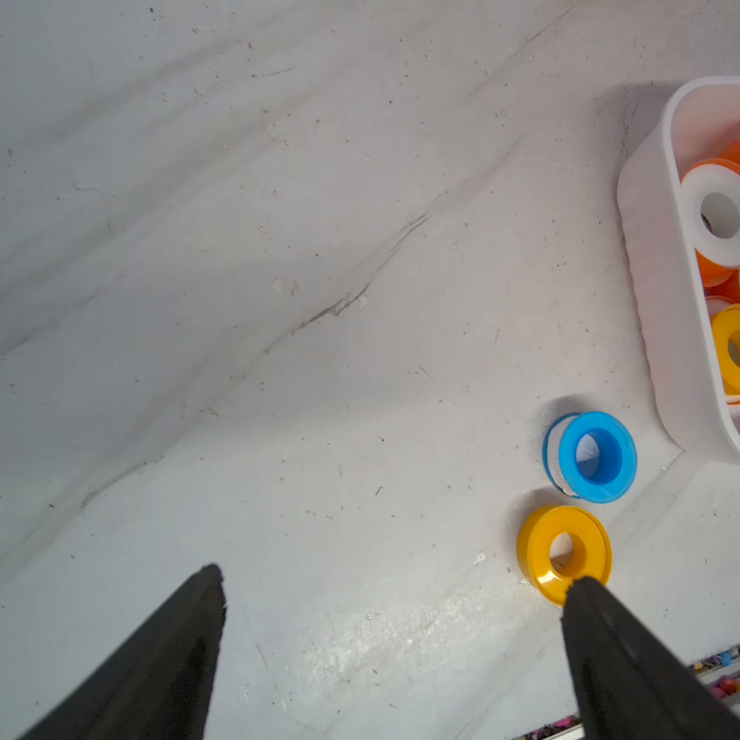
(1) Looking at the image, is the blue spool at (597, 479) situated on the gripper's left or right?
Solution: Right
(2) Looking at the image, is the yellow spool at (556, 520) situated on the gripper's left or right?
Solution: Right
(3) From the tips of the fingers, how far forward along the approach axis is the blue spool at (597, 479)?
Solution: 5.9 in
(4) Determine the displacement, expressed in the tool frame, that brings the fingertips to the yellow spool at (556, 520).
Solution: Right 3.6 in; down 4.3 in; forward 5.0 in
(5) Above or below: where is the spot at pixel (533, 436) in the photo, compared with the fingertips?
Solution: Above
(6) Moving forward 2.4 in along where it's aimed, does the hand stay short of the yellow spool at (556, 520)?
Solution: Yes
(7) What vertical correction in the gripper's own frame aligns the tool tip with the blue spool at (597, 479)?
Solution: Down 3.9 in
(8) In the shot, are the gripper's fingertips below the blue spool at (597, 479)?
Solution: Yes
